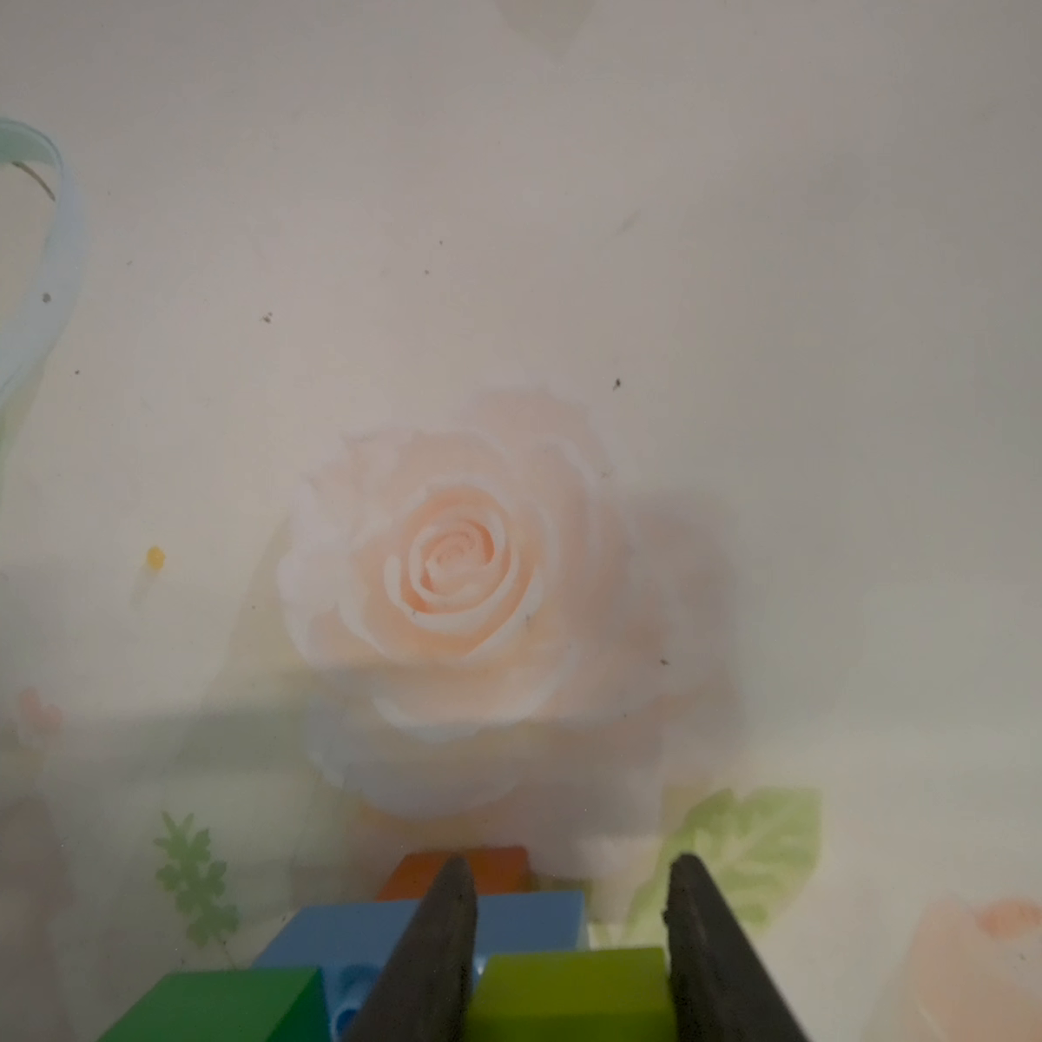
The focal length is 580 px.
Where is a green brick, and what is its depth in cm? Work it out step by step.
Pixel: (547, 996)
Opposite edges: (474, 994), (669, 994)
Apparent size = 669 - 474 = 195 px
Actual size ≈ 2.5 cm
Depth = focal length · actual size / apparent size = 580 · 2.5 / 195 = 7.4 cm
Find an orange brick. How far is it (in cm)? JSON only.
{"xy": [501, 870], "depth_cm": 14.1}
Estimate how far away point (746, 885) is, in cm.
13.7
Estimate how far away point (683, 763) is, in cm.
13.9
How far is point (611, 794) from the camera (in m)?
0.142
